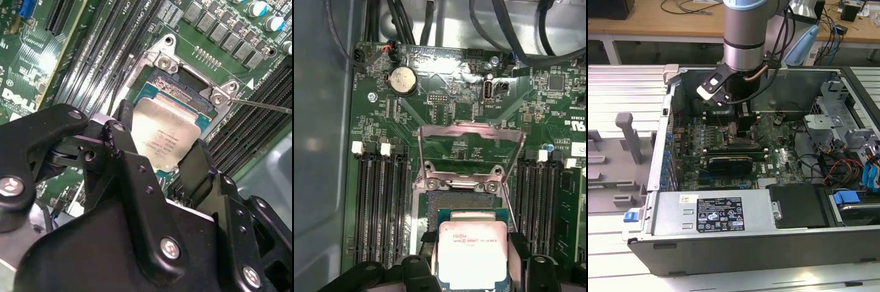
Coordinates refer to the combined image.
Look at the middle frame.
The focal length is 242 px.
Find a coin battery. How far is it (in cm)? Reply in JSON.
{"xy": [403, 79], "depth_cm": 18.5}
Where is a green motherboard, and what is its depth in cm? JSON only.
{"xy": [448, 103], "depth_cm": 19.3}
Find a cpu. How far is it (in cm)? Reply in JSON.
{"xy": [473, 256], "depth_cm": 14.4}
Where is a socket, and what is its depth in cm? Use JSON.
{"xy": [461, 204], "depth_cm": 18.7}
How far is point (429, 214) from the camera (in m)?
0.184
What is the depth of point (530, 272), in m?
0.096
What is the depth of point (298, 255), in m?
0.135
